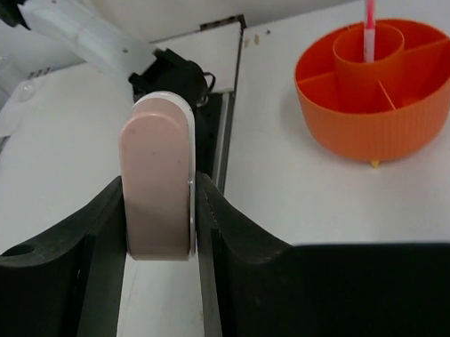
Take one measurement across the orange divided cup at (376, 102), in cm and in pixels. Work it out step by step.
True span ≈ 12.8 cm
Edge pixels: (376, 34), (376, 160)
Span in pixels = 160 − 34 = 126 px
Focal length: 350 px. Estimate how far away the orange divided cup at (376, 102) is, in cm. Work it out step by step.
Depth = focal length × true span ÷ span in pixels = 350 × 12.8 ÷ 126 = 35.6 cm
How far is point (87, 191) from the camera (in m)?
0.546
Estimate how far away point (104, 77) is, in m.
0.757
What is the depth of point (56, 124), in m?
0.711
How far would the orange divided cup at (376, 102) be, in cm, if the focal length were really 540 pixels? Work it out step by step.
Depth = focal length × true span ÷ span in pixels = 540 × 12.8 ÷ 126 = 54.9 cm
